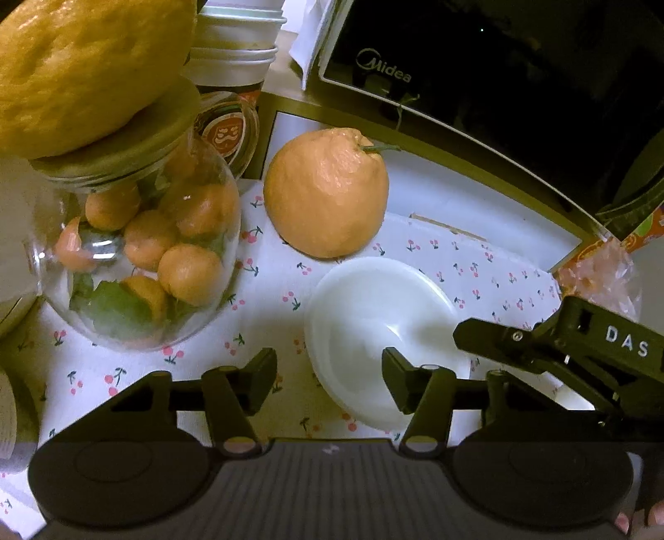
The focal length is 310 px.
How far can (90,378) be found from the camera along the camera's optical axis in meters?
0.137

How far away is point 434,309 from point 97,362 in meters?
0.225

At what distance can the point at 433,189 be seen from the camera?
302 millimetres

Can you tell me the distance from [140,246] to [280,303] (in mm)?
102

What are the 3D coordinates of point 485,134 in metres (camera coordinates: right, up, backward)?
(0.121, 0.114, -0.196)

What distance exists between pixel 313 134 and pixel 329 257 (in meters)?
0.089

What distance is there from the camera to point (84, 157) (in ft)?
0.240

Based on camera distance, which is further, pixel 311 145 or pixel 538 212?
pixel 538 212

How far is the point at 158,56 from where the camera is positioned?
0.060 metres

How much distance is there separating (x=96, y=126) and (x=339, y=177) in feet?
0.472

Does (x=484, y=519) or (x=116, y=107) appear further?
(x=116, y=107)

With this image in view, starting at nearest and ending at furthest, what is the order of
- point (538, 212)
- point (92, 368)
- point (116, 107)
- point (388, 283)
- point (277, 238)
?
point (116, 107) → point (92, 368) → point (388, 283) → point (277, 238) → point (538, 212)

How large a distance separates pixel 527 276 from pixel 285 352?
0.324 meters

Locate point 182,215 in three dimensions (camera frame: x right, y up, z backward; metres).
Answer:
(-0.079, 0.036, -0.150)

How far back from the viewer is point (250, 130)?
0.198m

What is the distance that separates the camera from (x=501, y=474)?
0.045 meters

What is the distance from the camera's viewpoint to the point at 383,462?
54 mm

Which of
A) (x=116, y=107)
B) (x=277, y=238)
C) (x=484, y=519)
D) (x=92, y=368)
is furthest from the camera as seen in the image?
(x=277, y=238)

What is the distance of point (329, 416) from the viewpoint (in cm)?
18.2

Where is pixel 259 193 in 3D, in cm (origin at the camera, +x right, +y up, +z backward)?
(-6.0, 7.6, -25.2)

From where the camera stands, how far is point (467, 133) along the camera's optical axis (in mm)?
198

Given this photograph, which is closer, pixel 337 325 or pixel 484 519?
pixel 484 519
